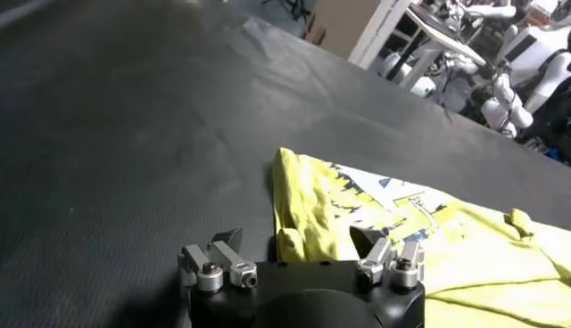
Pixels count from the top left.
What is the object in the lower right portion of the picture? It is a yellow garment with a printed design.
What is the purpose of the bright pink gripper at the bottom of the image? The gripper at the bottom of the image is black and silver-grey, not bright pink.
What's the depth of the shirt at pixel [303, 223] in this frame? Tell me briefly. Roughly 246 mm.
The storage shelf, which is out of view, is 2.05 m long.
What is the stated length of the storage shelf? The stated length of the storage shelf is 2.05 m.
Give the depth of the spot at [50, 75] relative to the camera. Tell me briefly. 250 mm.
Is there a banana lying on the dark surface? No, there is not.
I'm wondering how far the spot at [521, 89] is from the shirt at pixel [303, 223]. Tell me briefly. Close to 2192 mm.
